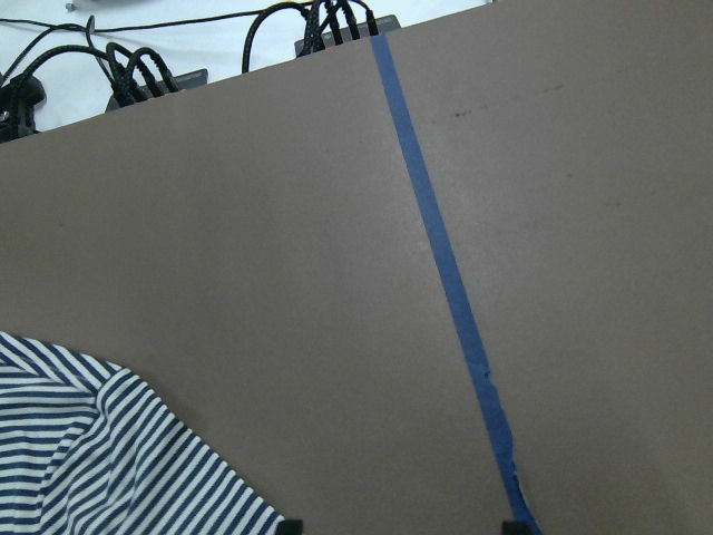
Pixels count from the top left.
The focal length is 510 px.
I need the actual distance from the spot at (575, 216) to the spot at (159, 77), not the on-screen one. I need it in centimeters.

Around 38.3 cm

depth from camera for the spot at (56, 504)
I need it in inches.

Around 9.9 in

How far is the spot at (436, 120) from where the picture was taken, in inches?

Around 12.0 in

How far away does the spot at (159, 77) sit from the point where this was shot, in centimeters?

Around 46.7 cm

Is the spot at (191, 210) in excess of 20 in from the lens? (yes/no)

No

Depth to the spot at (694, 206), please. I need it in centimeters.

Around 26.0 cm

